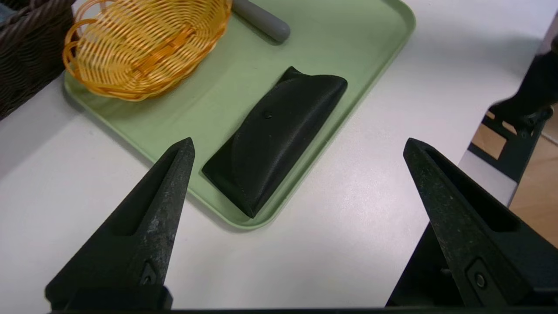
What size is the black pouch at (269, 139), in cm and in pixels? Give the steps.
Actual span ~ 16.1 cm
Edges: (225, 195), (323, 75)
Apparent span = sqrt((323 - 225)**2 + (195 - 75)**2) = 155 px
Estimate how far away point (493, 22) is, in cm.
40.9
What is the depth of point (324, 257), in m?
0.282
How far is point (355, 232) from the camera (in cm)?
29.4
